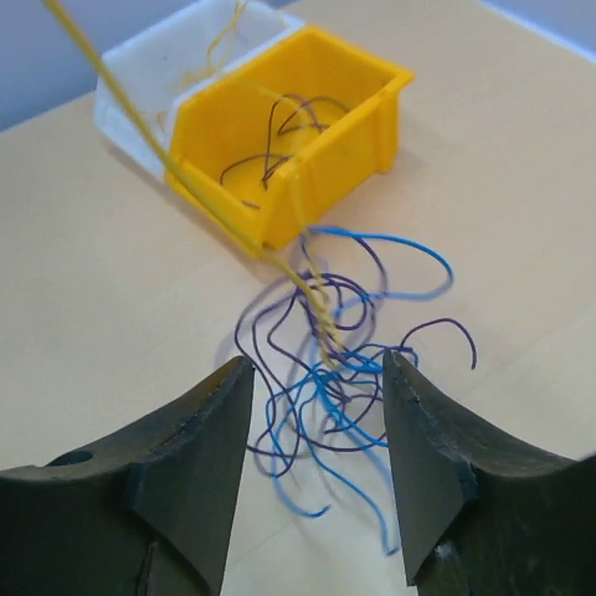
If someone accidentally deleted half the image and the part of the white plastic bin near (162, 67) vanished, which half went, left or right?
left

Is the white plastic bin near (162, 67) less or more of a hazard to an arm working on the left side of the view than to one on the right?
more

